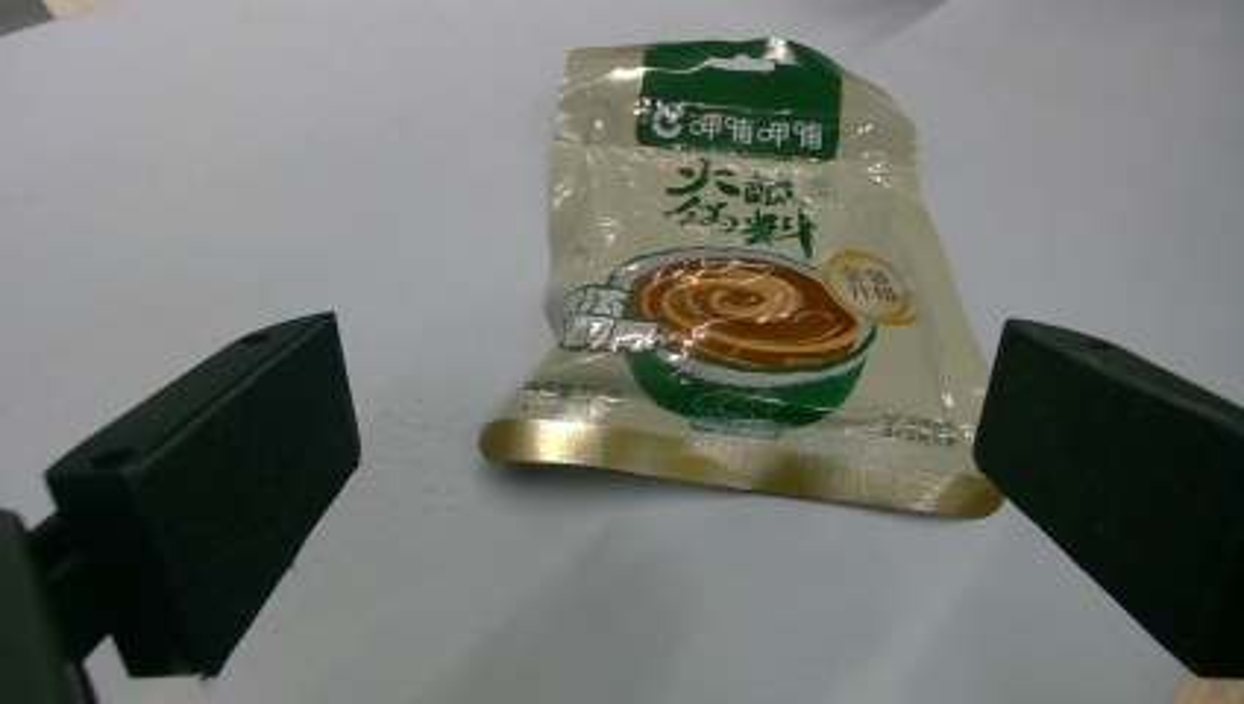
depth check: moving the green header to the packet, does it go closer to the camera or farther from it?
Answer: Closer.
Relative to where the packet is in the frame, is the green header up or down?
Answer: Up.
